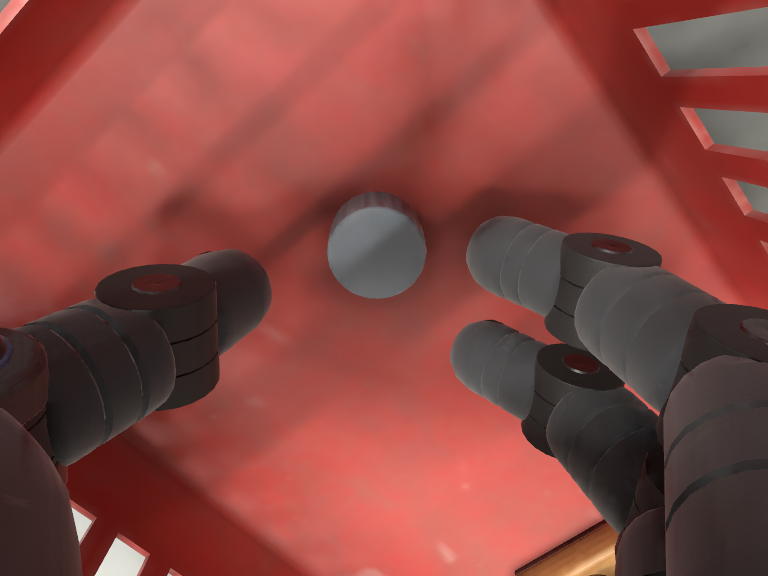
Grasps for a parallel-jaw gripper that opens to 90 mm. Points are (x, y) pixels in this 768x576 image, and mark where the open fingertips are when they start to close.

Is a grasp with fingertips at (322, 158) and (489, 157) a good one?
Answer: No

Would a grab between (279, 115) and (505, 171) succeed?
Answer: No

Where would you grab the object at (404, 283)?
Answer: [[297, 241], [455, 236]]

